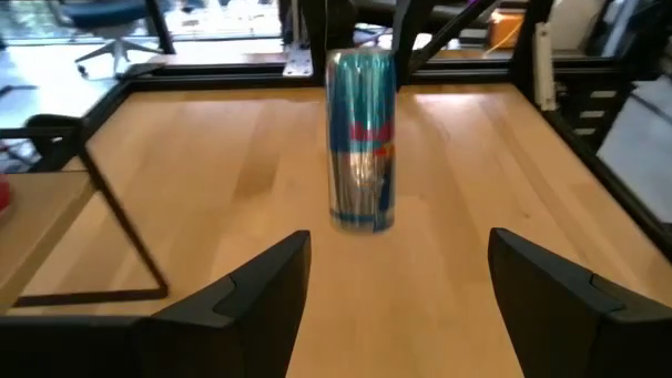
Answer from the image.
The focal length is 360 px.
The Euclidean distance from the gripper fingertips to the can at x=364, y=140 is 143 mm.
